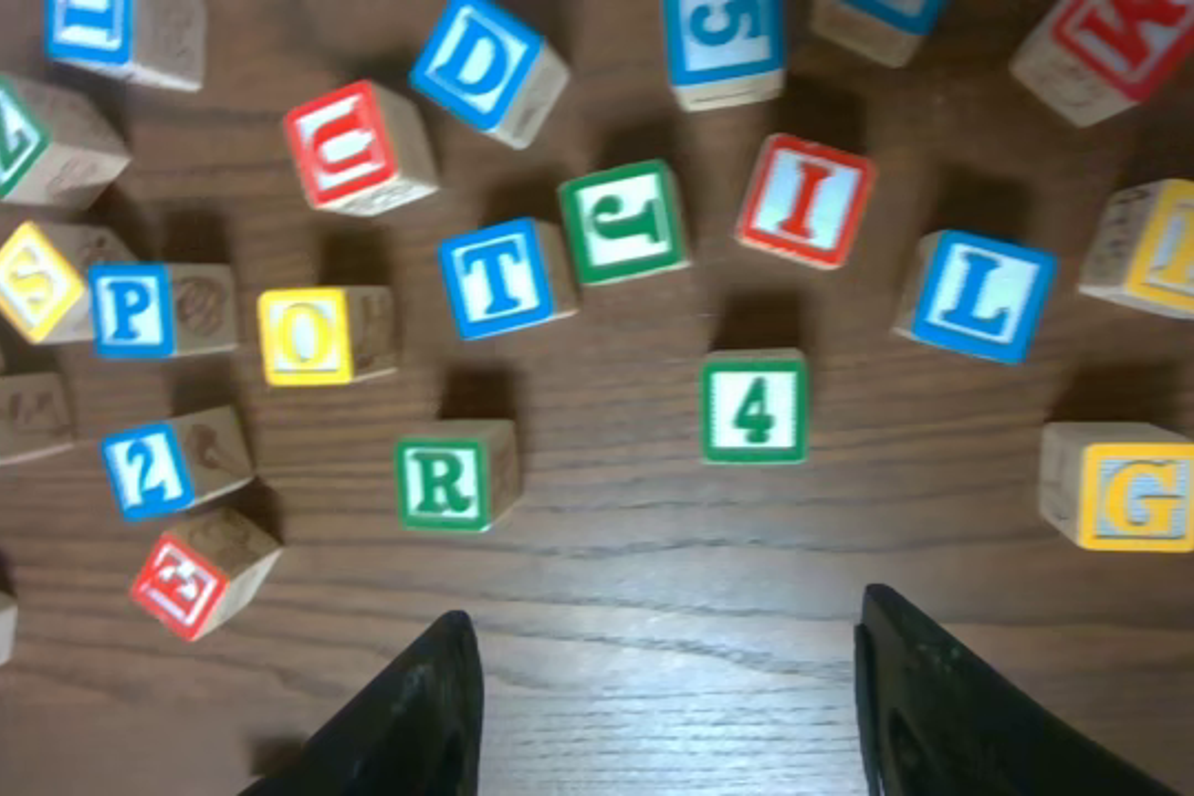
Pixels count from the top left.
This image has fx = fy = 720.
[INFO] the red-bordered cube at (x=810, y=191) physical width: 3 centimetres.
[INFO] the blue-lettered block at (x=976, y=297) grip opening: 3 centimetres.
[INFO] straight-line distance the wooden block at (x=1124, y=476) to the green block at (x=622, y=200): 16 centimetres.
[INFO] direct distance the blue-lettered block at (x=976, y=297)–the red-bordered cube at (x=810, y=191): 5 centimetres.
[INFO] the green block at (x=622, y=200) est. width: 3 centimetres.
